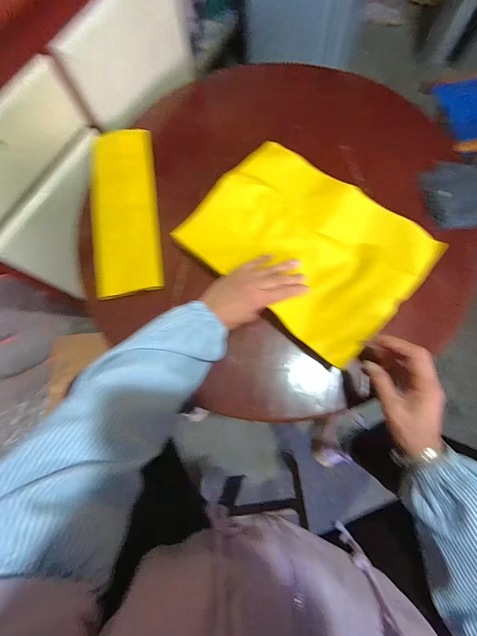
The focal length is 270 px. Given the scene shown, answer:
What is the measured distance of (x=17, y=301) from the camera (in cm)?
108.0

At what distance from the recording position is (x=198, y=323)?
1.182 feet

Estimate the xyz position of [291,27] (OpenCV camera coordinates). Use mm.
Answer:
(205, -1115, 1036)

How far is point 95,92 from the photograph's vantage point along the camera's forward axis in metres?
0.55

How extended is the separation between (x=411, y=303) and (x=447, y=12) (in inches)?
58.61

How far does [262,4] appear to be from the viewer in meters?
1.03

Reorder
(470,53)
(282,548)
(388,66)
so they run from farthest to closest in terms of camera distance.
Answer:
(388,66) > (470,53) > (282,548)

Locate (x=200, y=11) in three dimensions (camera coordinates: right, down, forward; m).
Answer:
(-0.150, -1.205, 1.059)

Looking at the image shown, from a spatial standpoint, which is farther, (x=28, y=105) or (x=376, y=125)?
(x=376, y=125)

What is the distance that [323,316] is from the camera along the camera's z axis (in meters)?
0.42

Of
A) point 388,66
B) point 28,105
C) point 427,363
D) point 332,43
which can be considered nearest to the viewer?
point 427,363

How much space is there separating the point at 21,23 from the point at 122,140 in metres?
0.19

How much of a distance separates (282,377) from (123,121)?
26.92 inches

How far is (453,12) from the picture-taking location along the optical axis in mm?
1092

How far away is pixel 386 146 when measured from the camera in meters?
0.56

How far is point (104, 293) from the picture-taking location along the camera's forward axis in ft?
1.57

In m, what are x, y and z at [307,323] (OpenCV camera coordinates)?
(0.107, 0.009, 0.419)

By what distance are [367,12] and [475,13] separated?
501 mm

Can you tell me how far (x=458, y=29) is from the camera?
3.721 ft

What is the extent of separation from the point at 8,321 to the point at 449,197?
1459 mm

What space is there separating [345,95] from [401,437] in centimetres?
68.9

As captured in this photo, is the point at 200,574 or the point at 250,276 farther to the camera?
the point at 250,276
